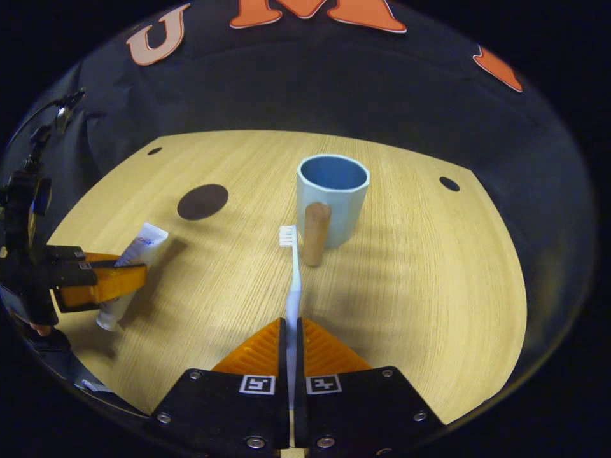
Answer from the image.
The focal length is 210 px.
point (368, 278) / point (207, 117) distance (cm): 64.0
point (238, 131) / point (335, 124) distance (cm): 27.2
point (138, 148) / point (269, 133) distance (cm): 63.4
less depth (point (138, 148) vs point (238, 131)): point (238, 131)
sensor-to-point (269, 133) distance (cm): 48.1
